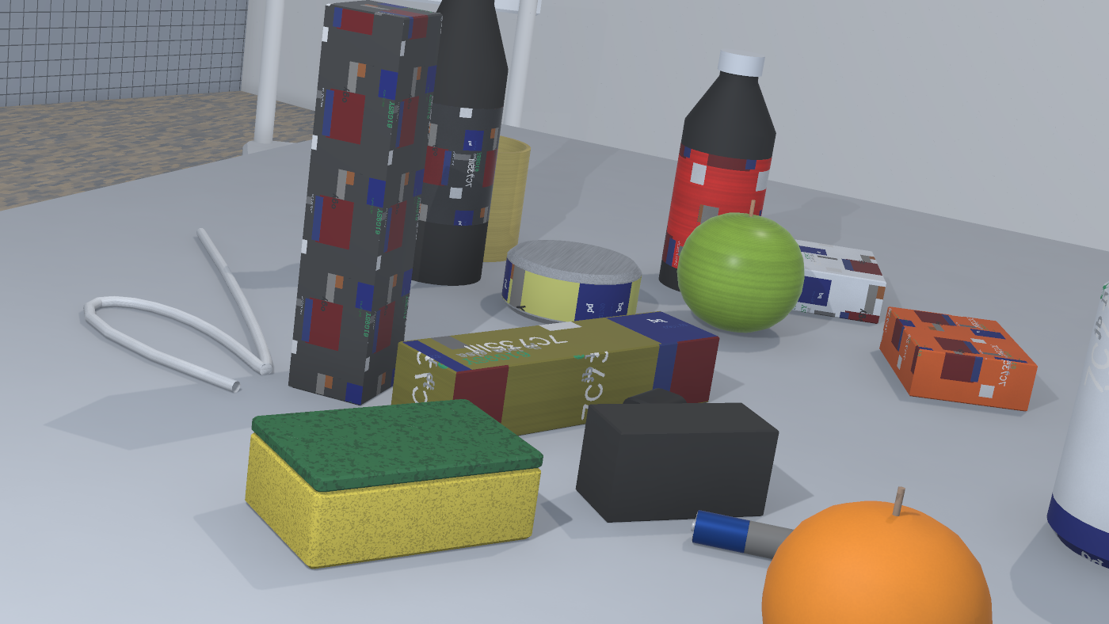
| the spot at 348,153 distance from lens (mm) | 766 |
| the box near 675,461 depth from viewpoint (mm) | 703 |
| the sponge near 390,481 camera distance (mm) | 623 |
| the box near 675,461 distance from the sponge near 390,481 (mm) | 141 |
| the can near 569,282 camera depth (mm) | 960 |
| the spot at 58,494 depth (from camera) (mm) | 651 |
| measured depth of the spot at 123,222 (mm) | 1060 |
